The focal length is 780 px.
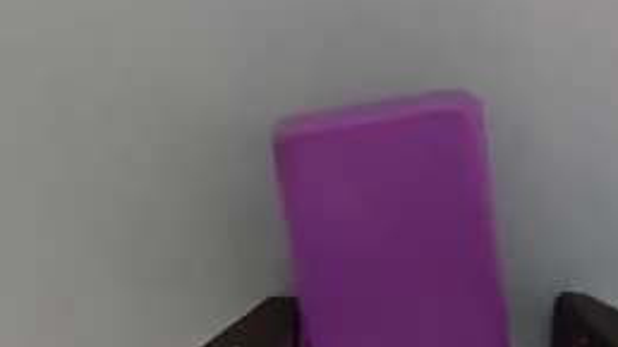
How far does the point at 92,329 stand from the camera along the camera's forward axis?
11.1cm

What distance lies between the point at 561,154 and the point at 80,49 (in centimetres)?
6.5

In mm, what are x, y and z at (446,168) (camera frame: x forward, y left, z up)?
(90, -16, 1)

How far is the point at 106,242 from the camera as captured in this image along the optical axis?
0.108m

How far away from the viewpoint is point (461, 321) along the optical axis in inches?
3.66

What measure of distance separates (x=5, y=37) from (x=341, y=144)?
0.154ft

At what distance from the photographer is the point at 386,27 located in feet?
0.330

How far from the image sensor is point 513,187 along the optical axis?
0.343 feet

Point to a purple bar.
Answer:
(394, 324)

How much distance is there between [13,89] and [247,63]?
0.031m

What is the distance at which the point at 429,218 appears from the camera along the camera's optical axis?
0.298ft

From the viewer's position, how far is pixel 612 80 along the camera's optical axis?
101 mm

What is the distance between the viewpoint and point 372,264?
92mm

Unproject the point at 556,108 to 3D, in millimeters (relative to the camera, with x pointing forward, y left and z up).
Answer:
(102, -33, 9)

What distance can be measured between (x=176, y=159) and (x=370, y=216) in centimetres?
3.0
